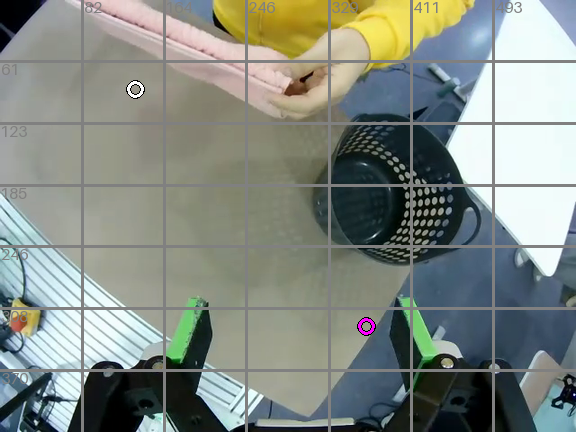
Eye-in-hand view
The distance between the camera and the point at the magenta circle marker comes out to 67.3 centimetres.
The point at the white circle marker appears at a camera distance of 60.9 centimetres.
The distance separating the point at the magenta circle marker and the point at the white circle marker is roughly 71.8 centimetres.
